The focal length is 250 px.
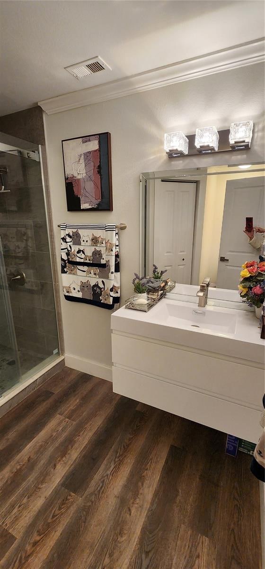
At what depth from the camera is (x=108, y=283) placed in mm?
1871

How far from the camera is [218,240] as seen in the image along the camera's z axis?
1.52m

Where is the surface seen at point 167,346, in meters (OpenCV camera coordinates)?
(0.19, 0.34, 1.33)

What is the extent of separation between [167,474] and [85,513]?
47 centimetres

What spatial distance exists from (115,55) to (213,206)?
0.95 m

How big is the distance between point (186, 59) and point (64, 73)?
0.69m

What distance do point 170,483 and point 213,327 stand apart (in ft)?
2.89

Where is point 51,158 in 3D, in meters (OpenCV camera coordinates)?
(-0.64, -0.99, 1.94)

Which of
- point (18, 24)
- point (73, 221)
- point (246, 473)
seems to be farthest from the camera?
point (73, 221)

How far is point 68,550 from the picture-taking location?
108 cm

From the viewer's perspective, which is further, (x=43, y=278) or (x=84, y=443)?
(x=43, y=278)

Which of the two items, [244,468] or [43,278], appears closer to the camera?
[244,468]

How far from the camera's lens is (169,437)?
1619mm

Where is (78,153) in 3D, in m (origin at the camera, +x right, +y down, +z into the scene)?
(-0.39, -0.95, 1.79)

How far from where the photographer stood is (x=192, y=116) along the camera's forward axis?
4.70 ft

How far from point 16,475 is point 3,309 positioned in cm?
116

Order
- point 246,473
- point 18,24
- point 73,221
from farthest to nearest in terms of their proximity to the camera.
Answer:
point 73,221 > point 246,473 > point 18,24

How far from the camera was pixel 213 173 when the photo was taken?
1.44m

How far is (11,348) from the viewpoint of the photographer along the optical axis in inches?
83.4

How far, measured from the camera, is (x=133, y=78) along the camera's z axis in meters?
1.47

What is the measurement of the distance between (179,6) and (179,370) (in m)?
1.62

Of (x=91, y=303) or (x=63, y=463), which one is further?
(x=91, y=303)

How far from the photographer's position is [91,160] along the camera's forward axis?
5.77ft
